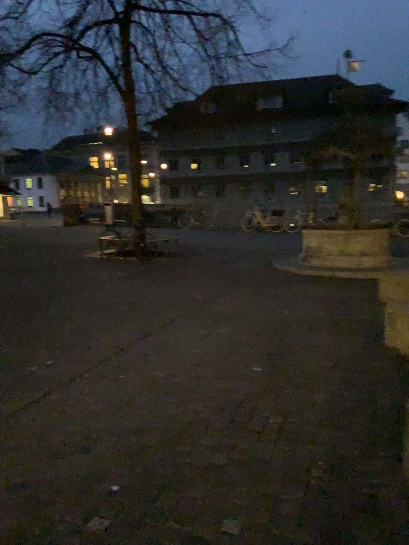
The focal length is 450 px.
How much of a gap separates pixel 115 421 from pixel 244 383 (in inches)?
41.6

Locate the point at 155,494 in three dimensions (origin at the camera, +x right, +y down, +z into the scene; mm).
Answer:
(-220, 1042, 2045)

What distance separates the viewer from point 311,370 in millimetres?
3588

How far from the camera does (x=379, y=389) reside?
3.22 m

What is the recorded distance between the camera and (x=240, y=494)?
205 centimetres

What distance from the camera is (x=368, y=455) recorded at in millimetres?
2357

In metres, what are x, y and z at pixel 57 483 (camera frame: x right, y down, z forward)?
(-0.69, 1.03, 2.12)

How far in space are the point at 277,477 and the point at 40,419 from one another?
1.48 m

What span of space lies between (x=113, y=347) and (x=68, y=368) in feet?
2.02

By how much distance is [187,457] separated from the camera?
2.34 metres

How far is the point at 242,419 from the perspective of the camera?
2.77 metres

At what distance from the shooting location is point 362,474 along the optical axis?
219 centimetres

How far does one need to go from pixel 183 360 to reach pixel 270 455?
161cm

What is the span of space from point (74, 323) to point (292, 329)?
2.36 metres

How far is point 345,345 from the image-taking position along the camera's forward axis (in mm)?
4219

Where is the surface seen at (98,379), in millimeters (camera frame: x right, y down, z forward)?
(-805, 857, 3402)

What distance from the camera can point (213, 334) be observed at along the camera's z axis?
4617 millimetres
